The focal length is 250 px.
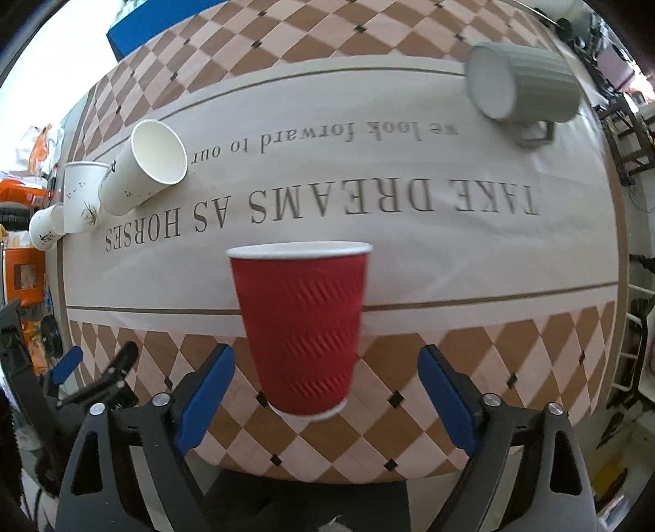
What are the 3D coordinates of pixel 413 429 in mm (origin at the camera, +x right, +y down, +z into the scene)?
(84, 145, 199)

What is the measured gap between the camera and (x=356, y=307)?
0.140 meters

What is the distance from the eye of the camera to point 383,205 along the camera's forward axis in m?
0.192

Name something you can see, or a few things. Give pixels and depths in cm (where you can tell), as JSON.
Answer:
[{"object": "red cup", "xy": [301, 327], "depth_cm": 12.3}, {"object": "grey mug", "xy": [528, 82]}]

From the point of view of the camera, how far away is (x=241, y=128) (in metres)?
0.202

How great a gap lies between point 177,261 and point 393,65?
293 mm

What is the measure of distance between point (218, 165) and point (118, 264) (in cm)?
18.0

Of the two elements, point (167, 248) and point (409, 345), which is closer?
point (409, 345)

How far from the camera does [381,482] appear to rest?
0.676 ft

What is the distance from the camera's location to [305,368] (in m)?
0.131

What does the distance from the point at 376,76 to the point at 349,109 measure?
52 mm

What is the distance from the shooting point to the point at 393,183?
18.9 centimetres

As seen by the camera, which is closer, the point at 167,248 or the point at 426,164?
the point at 426,164

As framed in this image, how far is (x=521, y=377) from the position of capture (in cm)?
18.2

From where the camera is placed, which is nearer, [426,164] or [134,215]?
[426,164]

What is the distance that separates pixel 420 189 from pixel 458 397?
165 mm

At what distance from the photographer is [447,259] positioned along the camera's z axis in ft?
0.616

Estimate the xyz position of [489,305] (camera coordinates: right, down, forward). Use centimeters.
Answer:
(14.2, 2.3, 18.5)
